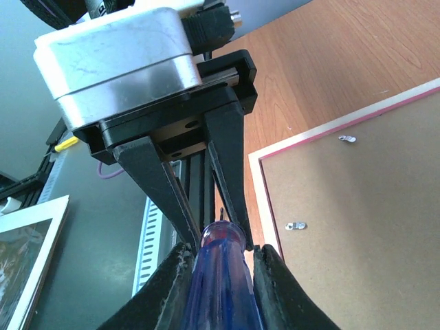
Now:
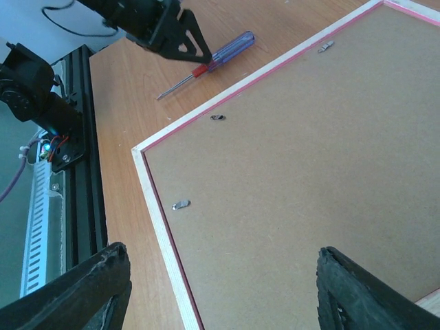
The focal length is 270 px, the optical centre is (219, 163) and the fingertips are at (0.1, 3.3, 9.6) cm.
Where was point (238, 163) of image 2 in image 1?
[369, 196]
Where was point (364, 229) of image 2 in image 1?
out of view
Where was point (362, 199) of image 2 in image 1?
out of view
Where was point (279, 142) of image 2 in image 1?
[425, 183]
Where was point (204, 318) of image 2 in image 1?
out of view
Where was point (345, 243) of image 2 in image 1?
out of view
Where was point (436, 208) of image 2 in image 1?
out of view
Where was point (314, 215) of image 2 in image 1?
out of view
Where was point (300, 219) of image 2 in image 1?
out of view
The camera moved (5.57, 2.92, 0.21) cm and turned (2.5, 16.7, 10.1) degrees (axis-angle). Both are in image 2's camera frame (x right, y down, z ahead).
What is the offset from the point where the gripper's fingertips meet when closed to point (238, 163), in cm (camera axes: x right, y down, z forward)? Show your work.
In image 1: (369, 196)
Lens distortion: small
Corrected for the turn = (369, 196) rotated by (-2.5, -16.7, -10.1) degrees = (283, 186)
Shift in x = 283 - 238 = 45 px
Pixels from centre = 283 - 219 = 64 px
Depth = (focal length × move right - pixels from centre × move ahead) / shift = (270 × 5.57 - 64 × 0.21) / 45 = (1503.9 - 13.44) / 45 = 1490.46 / 45 = 33.1 cm
Right of the camera = (x - centre x) × depth / focal length = (238 - 219) × 33.1 / 270 = 2.3 cm
Down from the camera = (y - centre y) × depth / focal length = (163 - 163) × 33.1 / 270 = 0.0 cm
Offset = (right, down, depth) - fingertips = (2.3, 0.0, 33.1) - (0.1, 3.3, 9.6) = (2.2, -3.3, 23.5) cm
Would closing now pinch that exact spot? no
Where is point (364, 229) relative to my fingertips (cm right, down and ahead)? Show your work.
In image 1: out of view, so can't triangulate
Depth by eye ≈ 24.4 cm
Right of the camera ≈ 13.2 cm
Down from the camera ≈ 6.1 cm
Offset = (right, down, depth) - fingertips = (13.2, 6.1, 24.4) - (0.1, 3.3, 9.6) = (13.1, 2.8, 14.8) cm
Would closing now pinch that exact spot? no
